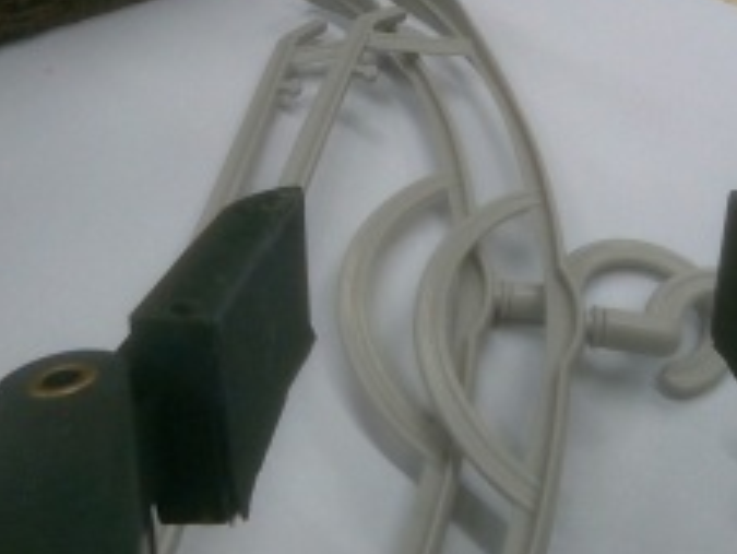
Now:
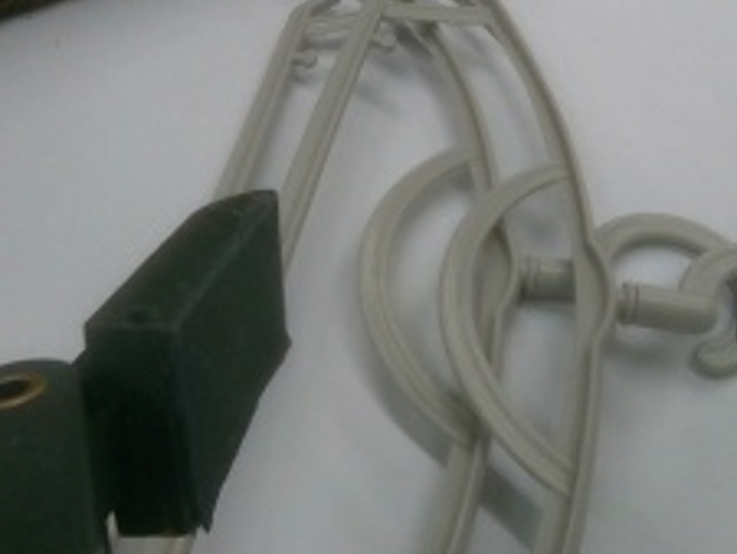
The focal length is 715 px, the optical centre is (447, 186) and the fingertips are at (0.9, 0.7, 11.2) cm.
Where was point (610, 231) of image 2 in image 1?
[582, 256]
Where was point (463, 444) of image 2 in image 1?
[436, 462]
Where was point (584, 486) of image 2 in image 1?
[549, 502]
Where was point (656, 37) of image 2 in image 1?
[631, 68]
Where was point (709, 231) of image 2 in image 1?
[677, 256]
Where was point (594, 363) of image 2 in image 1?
[562, 383]
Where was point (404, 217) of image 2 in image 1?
[383, 243]
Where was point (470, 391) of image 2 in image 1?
[443, 411]
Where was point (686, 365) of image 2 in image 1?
[652, 386]
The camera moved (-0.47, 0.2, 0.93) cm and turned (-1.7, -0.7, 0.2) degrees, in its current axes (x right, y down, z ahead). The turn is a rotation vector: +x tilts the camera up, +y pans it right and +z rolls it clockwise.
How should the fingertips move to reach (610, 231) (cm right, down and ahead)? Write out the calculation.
Match in image 1: (582, 256)
Lens distortion: small
Without the rotation = (582, 256) rotated by (1.7, 0.7, -0.2) degrees = (591, 234)
Parallax in x = 591 - 610 = -19 px
Pixels from centre = 591 - 447 = 144 px
Depth = (focal length * move right - pixels from centre * move ahead) / parallax = (715 * (-0.47) - 144 * 0.93) / (-19) = (-336.05 - 133.92) / (-19) = -469.97 / (-19) = 24.7 cm
Right of the camera = (x - centre x) * depth / focal length = (610 - 447) * 24.7 / 715 = 5.6 cm
Down from the camera = (y - centre y) * depth / focal length = (231 - 186) * 24.7 / 715 = 1.6 cm
Offset = (right, down, depth) - fingertips = (5.6, 1.6, 24.7) - (0.9, 0.7, 11.2) = (4.7, 0.9, 13.5) cm
Between the fingers? no
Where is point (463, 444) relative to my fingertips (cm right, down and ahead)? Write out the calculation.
Match in image 1: (436, 462)
Lens distortion: small
Without the rotation = (436, 462) rotated by (1.7, 0.7, -0.2) degrees = (446, 438)
Parallax in x = 446 - 463 = -17 px
Pixels from centre = 446 - 447 = -1 px
Depth = (focal length * move right - pixels from centre * move ahead) / parallax = (715 * (-0.47) - (-1) * 0.93) / (-17) = (-336.05 - (-0.93)) / (-17) = -335.12 / (-17) = 19.7 cm
Right of the camera = (x - centre x) * depth / focal length = (463 - 447) * 19.7 / 715 = 0.4 cm
Down from the camera = (y - centre y) * depth / focal length = (444 - 186) * 19.7 / 715 = 7.1 cm
Offset = (right, down, depth) - fingertips = (0.4, 7.1, 19.7) - (0.9, 0.7, 11.2) = (-0.5, 6.4, 8.5) cm
Between the fingers? no
